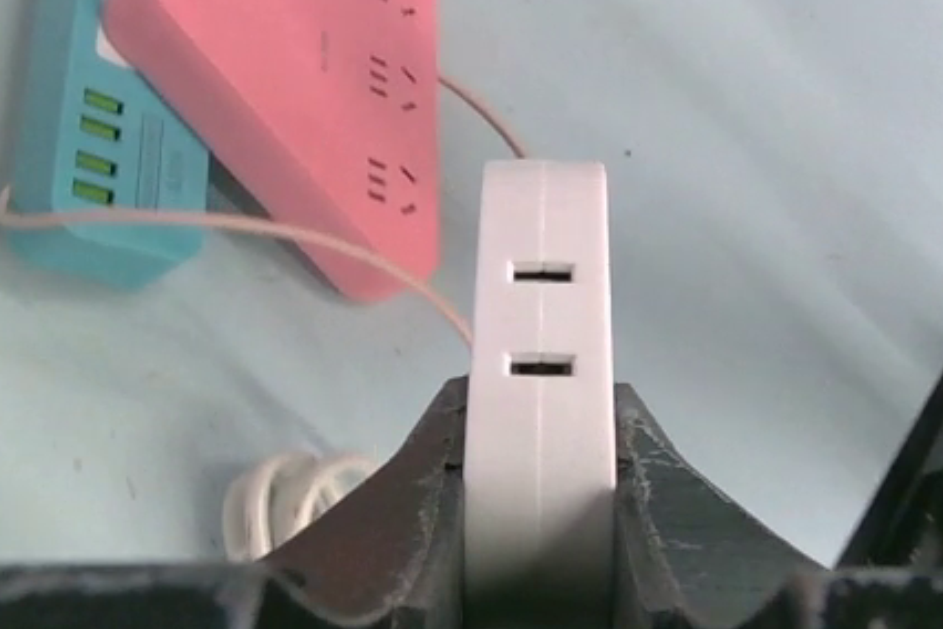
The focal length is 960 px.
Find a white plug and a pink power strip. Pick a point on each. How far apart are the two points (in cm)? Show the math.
White plug: at (541, 382), depth ≈ 10.7 cm
Pink power strip: at (273, 32), depth ≈ 31.3 cm
Difference in the image plane ≈ 13.2 cm
Depth difference = 31.3 - 10.7 = 20.6 cm
Straight-line distance = √(difference in the image plane² + depth difference²) = √(13.2² + 20.6²) = 24.5 cm
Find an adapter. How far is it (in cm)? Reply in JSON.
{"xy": [111, 153], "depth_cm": 29.1}
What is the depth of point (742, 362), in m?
0.422
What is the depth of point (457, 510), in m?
0.093
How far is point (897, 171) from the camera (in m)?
0.515
